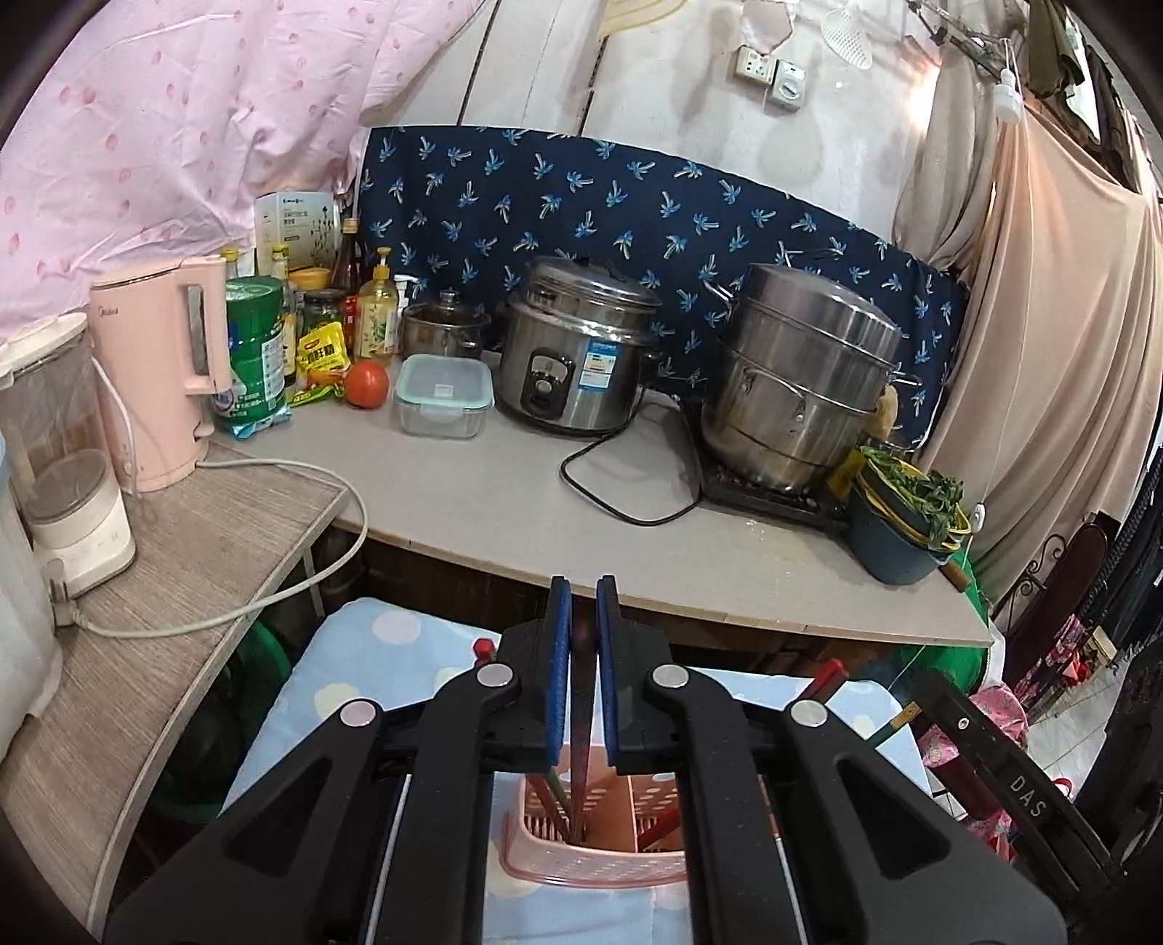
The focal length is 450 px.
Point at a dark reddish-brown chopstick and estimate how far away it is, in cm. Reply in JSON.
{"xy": [581, 728], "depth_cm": 11.2}
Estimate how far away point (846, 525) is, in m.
0.651
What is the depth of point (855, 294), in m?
0.509
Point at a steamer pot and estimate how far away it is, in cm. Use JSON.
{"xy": [799, 378], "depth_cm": 55.3}
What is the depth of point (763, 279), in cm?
55.8
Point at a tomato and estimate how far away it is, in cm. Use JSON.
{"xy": [365, 384], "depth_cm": 62.8}
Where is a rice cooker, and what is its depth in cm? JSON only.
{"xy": [575, 350], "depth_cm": 64.1}
